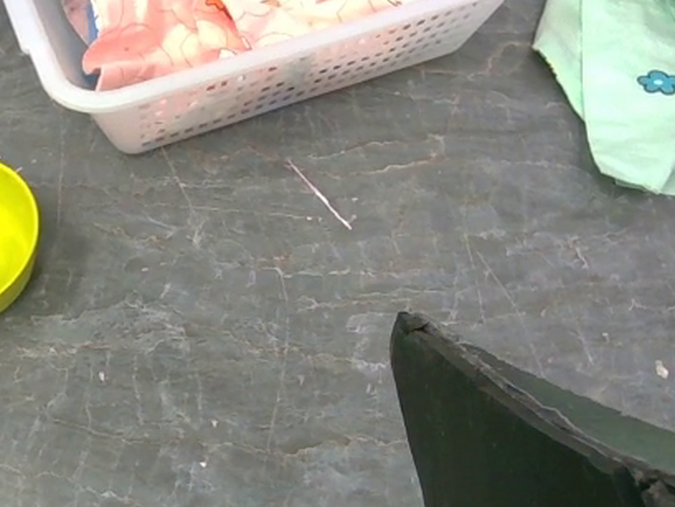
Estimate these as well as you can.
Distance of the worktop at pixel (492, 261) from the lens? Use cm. 48.6 centimetres
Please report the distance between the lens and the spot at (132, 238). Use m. 0.455 metres
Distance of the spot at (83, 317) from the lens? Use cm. 42.4 centimetres
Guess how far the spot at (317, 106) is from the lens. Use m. 0.529 metres
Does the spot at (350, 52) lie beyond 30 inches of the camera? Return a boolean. False
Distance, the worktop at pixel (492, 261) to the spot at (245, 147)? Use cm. 18.2 centimetres
